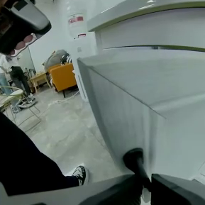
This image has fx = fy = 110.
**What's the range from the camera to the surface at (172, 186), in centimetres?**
Approx. 5.2 centimetres.

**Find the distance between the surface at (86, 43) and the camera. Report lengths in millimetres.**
Approx. 1443 millimetres.

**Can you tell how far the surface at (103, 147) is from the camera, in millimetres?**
Approx. 827 millimetres.

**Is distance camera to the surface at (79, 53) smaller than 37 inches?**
No.

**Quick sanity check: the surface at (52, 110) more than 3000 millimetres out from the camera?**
No.

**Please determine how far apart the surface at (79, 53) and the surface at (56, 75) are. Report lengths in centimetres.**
Approx. 73.9 centimetres.

